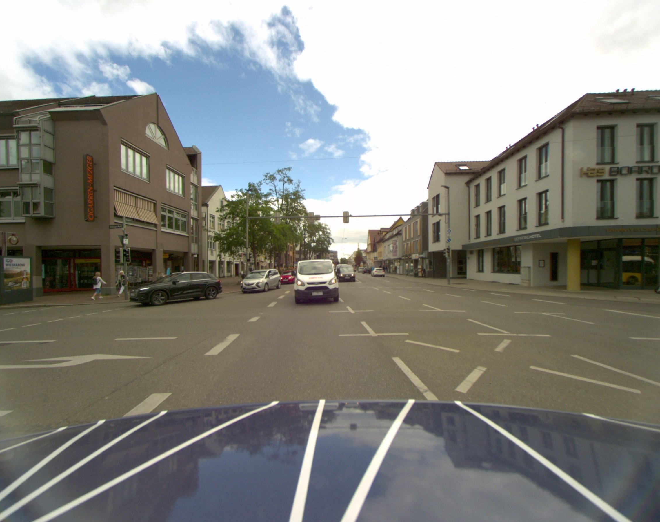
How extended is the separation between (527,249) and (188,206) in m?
29.6

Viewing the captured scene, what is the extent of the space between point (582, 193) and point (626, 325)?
466 inches

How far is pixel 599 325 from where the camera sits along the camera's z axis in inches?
316

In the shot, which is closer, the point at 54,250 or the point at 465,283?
the point at 54,250

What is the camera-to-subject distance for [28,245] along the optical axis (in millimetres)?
16786

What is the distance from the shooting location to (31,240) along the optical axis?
16.8m

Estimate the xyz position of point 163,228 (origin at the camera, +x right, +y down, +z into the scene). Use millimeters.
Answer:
(-14285, -2713, 22222)

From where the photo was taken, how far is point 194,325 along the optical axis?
8.19 m

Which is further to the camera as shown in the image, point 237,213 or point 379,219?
point 237,213

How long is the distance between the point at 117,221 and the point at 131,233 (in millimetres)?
1231

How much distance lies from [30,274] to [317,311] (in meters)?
17.2

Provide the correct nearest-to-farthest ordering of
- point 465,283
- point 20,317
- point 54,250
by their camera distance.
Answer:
point 20,317 < point 54,250 < point 465,283

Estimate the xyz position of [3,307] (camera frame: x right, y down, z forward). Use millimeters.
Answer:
(-17006, 2424, 13185)

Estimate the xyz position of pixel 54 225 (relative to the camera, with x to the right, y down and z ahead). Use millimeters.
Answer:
(-17965, -2296, 16735)

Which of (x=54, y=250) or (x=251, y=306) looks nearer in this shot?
(x=251, y=306)

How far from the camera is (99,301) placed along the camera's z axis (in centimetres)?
1528

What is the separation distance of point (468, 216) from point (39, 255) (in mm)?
36353

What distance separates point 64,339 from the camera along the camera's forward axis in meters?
6.90

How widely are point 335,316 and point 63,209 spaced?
19.7 metres

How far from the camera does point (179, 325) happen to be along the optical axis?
831 centimetres

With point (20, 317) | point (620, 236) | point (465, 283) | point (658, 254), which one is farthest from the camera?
point (465, 283)

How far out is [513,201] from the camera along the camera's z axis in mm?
21861

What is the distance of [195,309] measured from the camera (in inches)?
460
